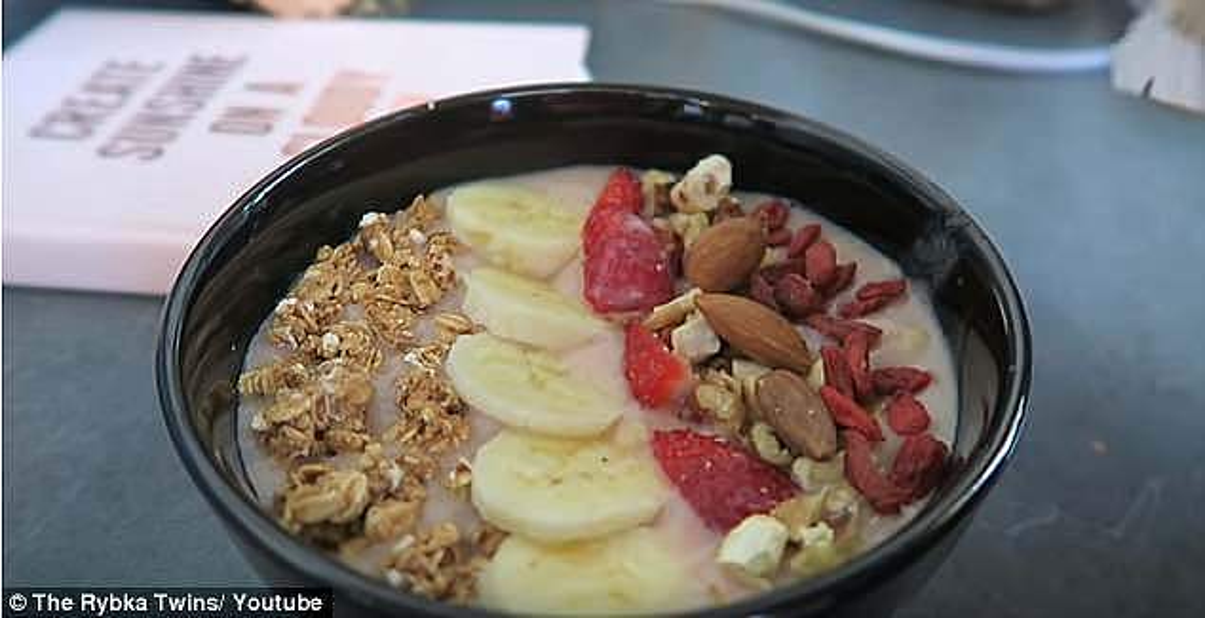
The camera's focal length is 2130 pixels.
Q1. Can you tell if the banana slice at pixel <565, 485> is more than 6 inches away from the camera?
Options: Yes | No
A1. Yes

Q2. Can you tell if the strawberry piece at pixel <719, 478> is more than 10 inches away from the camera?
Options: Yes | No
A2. Yes

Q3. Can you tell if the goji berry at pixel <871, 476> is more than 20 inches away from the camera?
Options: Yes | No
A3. No

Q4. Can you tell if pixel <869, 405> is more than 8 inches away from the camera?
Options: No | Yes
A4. Yes

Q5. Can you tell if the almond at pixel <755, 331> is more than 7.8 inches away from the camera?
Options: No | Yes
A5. Yes

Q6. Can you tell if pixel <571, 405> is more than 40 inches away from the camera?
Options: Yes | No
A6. No

